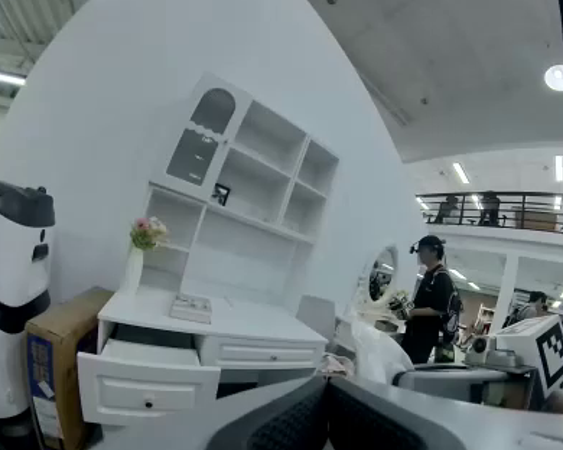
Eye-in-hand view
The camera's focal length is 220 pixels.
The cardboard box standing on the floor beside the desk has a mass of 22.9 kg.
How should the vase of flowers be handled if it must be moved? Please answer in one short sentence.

Grip the vase gently around its body and keep it upright.

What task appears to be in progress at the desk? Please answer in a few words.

Possibly opening or closing a drawer.

Give me the range from the camera to the spot at pixel (133, 240). Answer in centimetres. Just the number.

91

How far does the open drawer seen at (143, 375) lie from the point of view of this shot (centimetres)? Just the number.

46

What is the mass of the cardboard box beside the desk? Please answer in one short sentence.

The cardboard box has a mass of 22.9 kg.

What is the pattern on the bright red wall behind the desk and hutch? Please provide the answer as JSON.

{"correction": "The wall behind the desk and hutch is not bright red; it is plain white.", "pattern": null}

